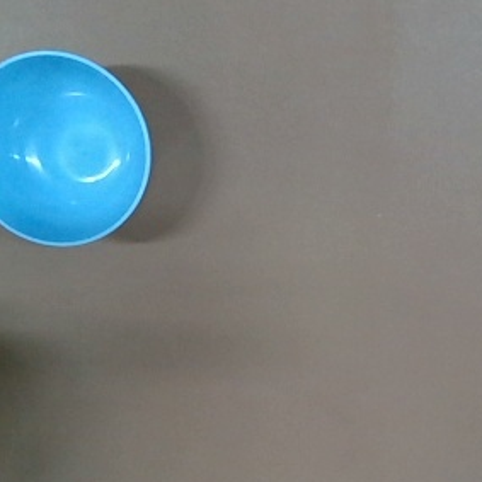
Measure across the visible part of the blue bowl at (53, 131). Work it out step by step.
True size ≈ 13.4 cm
Edge pixels: (55, 51), (55, 246)
Apparent size = 246 − 51 = 195 px
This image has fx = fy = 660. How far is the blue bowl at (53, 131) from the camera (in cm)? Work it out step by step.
Depth = focal length × true size / apparent size = 660 × 13.4 / 195 = 45.4 cm
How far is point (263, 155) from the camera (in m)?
0.507
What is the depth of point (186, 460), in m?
0.567
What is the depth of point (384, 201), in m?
0.512
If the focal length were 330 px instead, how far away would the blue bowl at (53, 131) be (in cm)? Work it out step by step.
Depth = focal length × true size / apparent size = 330 × 13.4 / 195 = 22.7 cm
